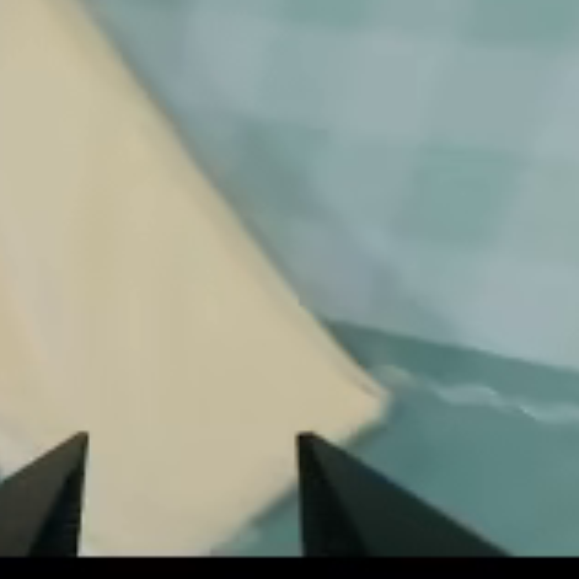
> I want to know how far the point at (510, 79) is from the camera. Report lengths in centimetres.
33.5 centimetres.
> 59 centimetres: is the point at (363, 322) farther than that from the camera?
No.
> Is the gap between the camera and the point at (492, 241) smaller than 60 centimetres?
Yes.
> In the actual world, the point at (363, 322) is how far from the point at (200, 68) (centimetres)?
13.6 centimetres.
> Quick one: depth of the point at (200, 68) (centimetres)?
38.3 centimetres.
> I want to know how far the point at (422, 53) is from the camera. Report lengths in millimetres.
346 millimetres.
